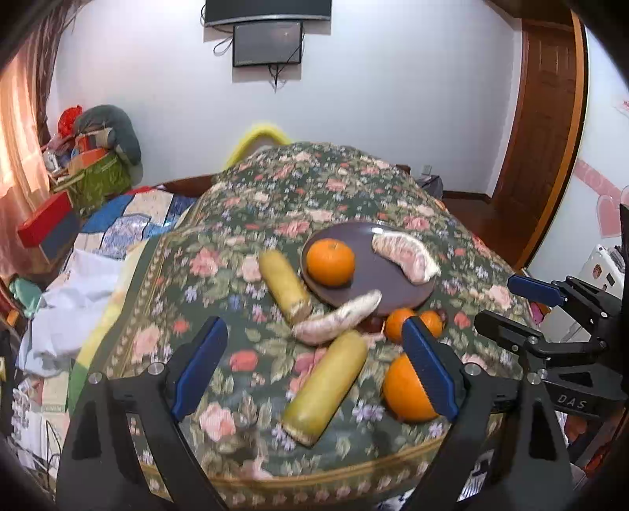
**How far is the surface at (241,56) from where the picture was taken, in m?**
0.966

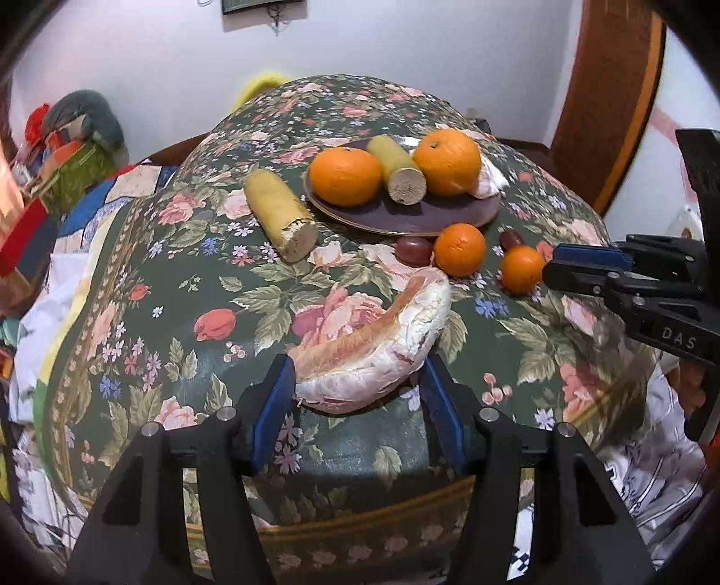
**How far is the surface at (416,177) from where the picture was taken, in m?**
0.210

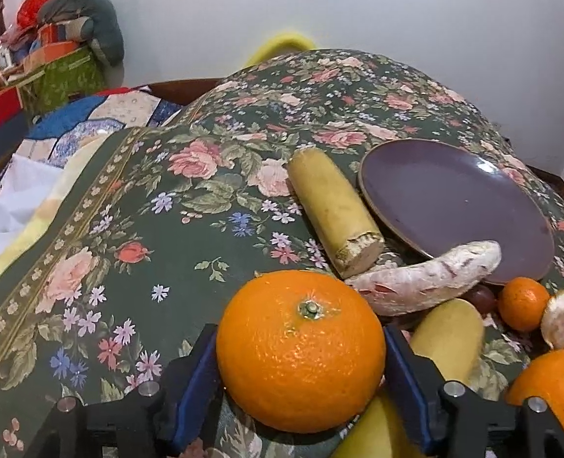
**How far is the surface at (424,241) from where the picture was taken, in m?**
0.199

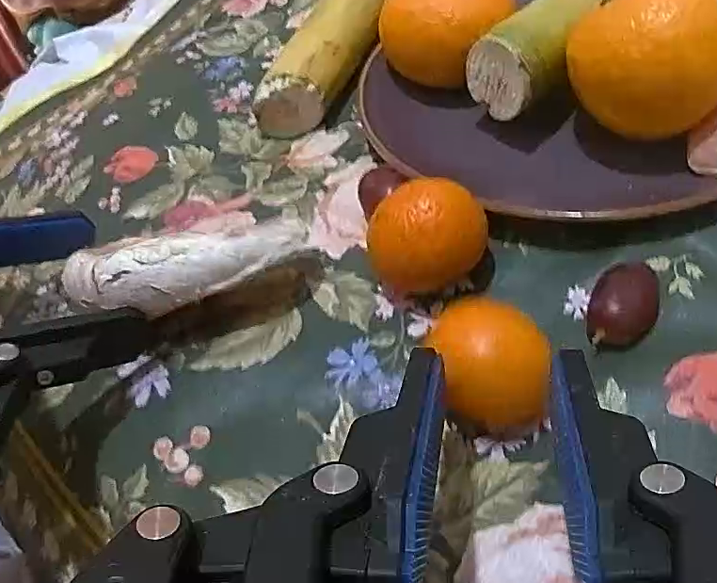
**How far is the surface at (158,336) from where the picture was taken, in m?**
0.192

